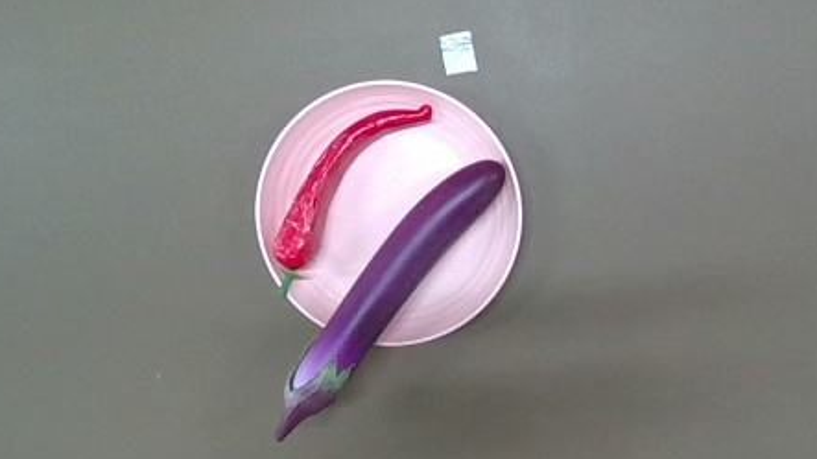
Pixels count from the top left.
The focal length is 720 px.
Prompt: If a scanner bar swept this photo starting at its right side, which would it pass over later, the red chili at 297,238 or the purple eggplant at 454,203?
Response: the red chili

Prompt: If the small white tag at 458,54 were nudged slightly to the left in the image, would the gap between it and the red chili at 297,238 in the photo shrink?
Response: yes

